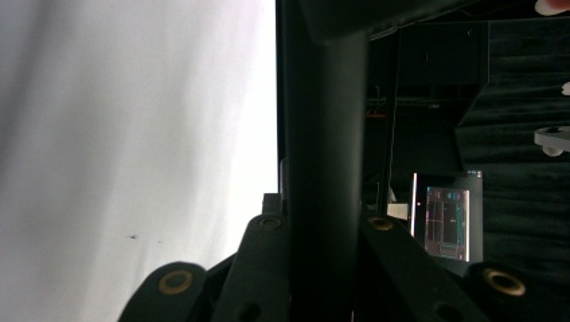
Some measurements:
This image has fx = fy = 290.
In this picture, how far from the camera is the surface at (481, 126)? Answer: 2021 mm
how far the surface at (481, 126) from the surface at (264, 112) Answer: 2253 mm
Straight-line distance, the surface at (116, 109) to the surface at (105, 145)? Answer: 16 mm
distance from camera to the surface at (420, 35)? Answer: 1509 mm
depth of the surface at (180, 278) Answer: 56 mm
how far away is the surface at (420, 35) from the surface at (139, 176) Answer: 1708 mm
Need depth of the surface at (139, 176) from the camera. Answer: 136 mm
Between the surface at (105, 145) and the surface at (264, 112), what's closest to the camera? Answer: the surface at (105, 145)
